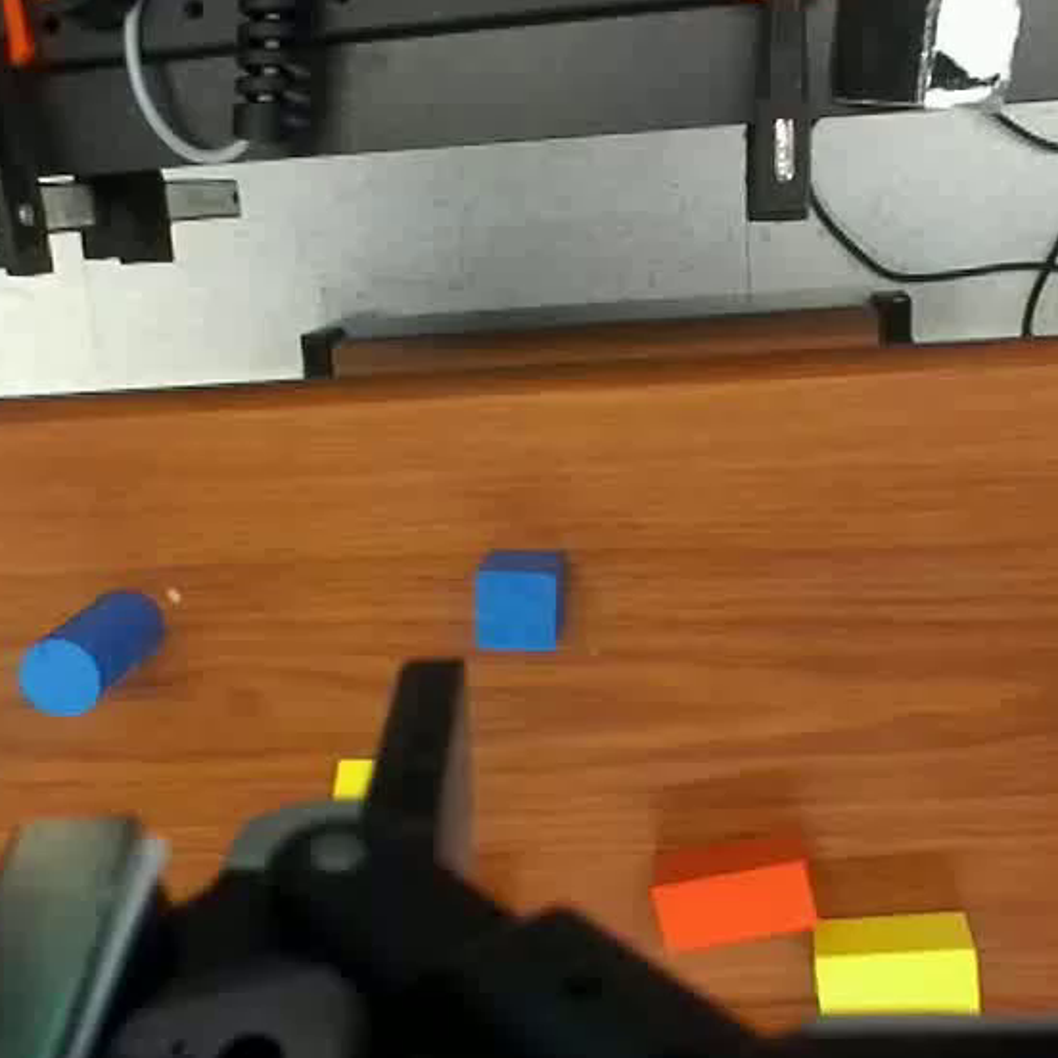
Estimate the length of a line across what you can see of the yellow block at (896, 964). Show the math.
Actual size ≈ 6.1 cm
Opposite edges: (815, 964), (976, 964)
Apparent size = 976 - 815 = 161 px
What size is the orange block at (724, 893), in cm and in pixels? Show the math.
Actual size ≈ 6.1 cm
Opposite edges: (655, 905), (810, 880)
Apparent size = √((810 - 655)² + (905 - 880)²) = 157 px
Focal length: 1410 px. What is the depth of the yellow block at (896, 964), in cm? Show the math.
Distance from the camera = focal length · actual size / apparent size = 1410 · 6.1 / 161 = 53.4 cm
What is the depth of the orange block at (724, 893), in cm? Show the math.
Distance from the camera = focal length · actual size / apparent size = 1410 · 6.1 / 157 = 54.8 cm
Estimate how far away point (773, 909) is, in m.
0.54
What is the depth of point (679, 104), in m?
0.54
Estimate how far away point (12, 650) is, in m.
0.58
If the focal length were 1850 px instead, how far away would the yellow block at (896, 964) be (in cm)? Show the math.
Distance from the camera = focal length · actual size / apparent size = 1850 · 6.1 / 161 = 70.1 cm
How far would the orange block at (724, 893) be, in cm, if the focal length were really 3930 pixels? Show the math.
Distance from the camera = focal length · actual size / apparent size = 3930 · 6.1 / 157 = 152.7 cm
